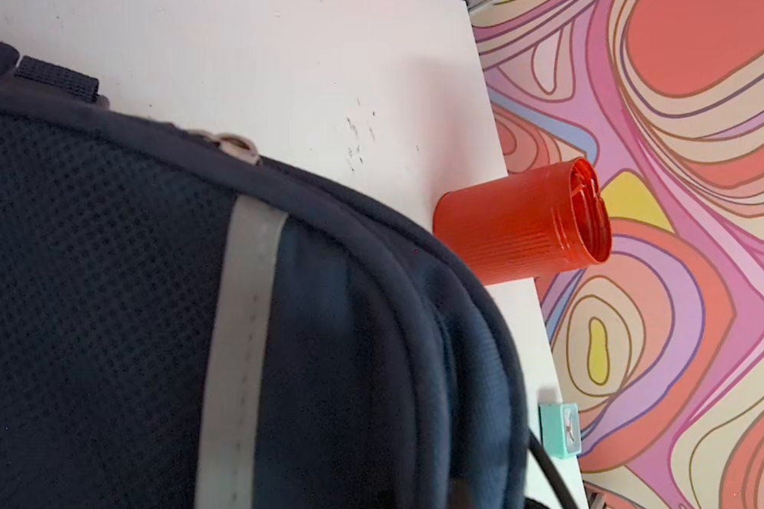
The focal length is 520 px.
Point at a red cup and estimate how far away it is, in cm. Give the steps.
Location: (524, 224)
Endpoints: (509, 176), (533, 276)
Span in pixels = √((533 - 509)² + (276 - 176)²) = 103 px
Physical span ≈ 9.6 cm
Distance = focal length · physical span / span in pixels = 520 · 9.6 / 103 = 48.5 cm
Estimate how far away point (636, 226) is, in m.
0.697
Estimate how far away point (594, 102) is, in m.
0.704
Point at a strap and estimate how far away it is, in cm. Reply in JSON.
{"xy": [256, 224], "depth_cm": 9.5}
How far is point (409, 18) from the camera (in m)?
0.602
